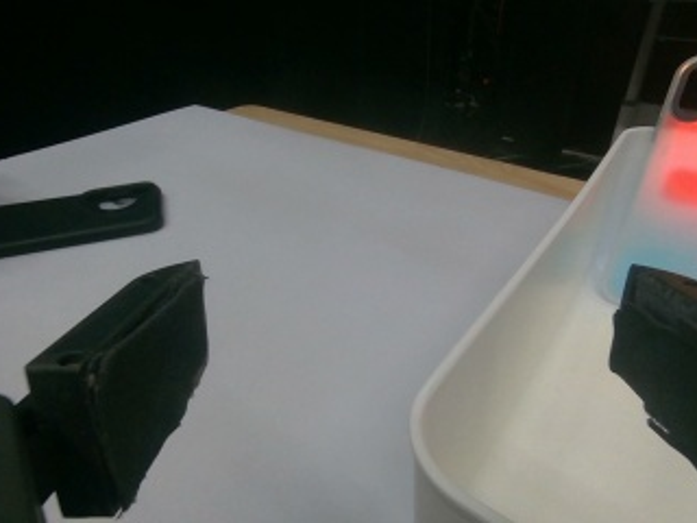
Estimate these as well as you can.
Can you tell if the black case near [40, 225] is more than 60 cm away from the camera? no
Estimate the camera's range to the spot at [181, 491]. Use a full sentence. Seen from the camera, the spot at [181, 491] lies at a depth of 19.7 cm.
Depth of the spot at [92, 391] from the viewer? Use a full sentence. As far as I can tell, the spot at [92, 391] is 6.1 cm from the camera.
Please report the distance between the lens and the tray near [467, 402]. Use a full sentence. The camera is separated from the tray near [467, 402] by 14.6 cm.
How far away from the viewer does the spot at [264, 323] sit? Use a full sentence. As far as I can tell, the spot at [264, 323] is 28.3 cm from the camera.
